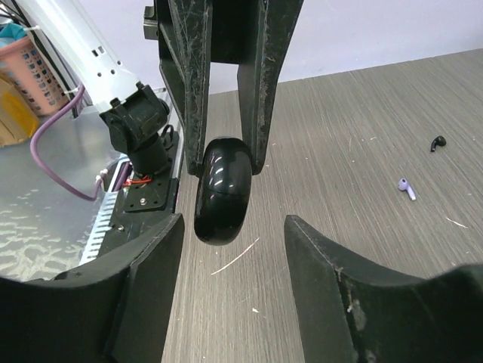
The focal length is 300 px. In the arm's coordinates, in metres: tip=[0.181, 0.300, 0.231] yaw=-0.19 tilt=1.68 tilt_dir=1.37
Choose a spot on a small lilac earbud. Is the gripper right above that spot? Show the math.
Small lilac earbud: pixel (403, 185)
Where the gripper would land: (233, 220)
Offset right in the image ≈ 0.207 m
Offset up in the image ≈ 0.197 m
Image right, in the arm's axes = (cos(yaw), sin(yaw)) = (cos(-0.19), sin(-0.19)) = (0.982, -0.189)
Image up, in the arm's axes = (-sin(yaw), cos(yaw)) = (0.189, 0.982)
Move = offset right × image right + offset up × image up = 0.207 × (0.982, -0.189) + 0.197 × (0.189, 0.982) = (0.241, 0.154) m
Goal = tip + move = (0.181, 0.300) + (0.241, 0.154) = (0.422, 0.454) m
Distance to move = √(0.241² + 0.154²) = 0.286 m
Lined up (within 0.02 m)? 0.286 ≥ 0.02, so no
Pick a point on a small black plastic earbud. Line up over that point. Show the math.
Small black plastic earbud: pixel (440, 141)
Where the gripper would land: (233, 220)
Offset right in the image ≈ 0.292 m
Offset up in the image ≈ 0.278 m
Image right, in the arm's axes = (cos(yaw), sin(yaw)) = (cos(-0.19), sin(-0.19)) = (0.982, -0.189)
Image up, in the arm's axes = (-sin(yaw), cos(yaw)) = (0.189, 0.982)
Move = offset right × image right + offset up × image up = 0.292 × (0.982, -0.189) + 0.278 × (0.189, 0.982) = (0.339, 0.218) m
Goal = tip + move = (0.181, 0.300) + (0.339, 0.218) = (0.520, 0.518) m
Distance to move = √(0.339² + 0.218²) = 0.403 m
Lined up to begin with (within 0.02 m)? 0.403 ≥ 0.02, so no
